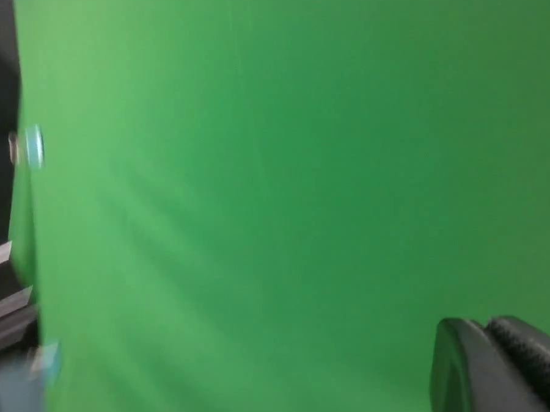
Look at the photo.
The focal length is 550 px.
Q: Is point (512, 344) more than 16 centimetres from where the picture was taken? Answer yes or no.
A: No.
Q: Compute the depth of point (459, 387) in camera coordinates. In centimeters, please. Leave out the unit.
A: 10
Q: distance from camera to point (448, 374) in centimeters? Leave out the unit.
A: 11
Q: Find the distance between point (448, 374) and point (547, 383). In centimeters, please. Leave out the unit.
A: 2
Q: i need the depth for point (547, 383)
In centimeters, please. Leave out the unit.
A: 9
